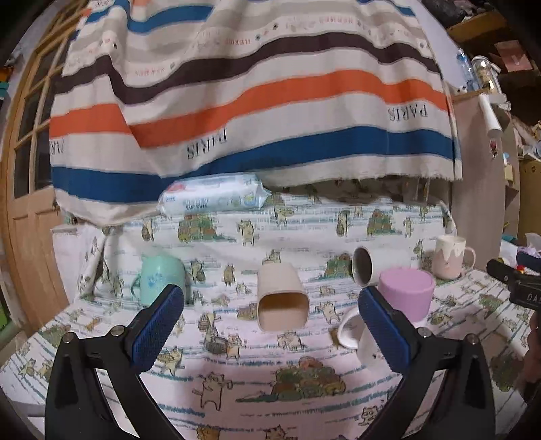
Distance from camera to point (359, 207): does it exceed 0.8 m? (yes/no) no
Need the camera-distance difference: point (365, 145) minus point (114, 338). Tell me briefly. Point (365, 145) is farther by 0.315 m.
Tell me the distance from the viewpoint to point (267, 301). Tell me briefly. The depth is 0.315 m.
Please determine how far apart point (328, 99) and point (114, 338) are. Tell me briefly. Approximately 0.496 m.
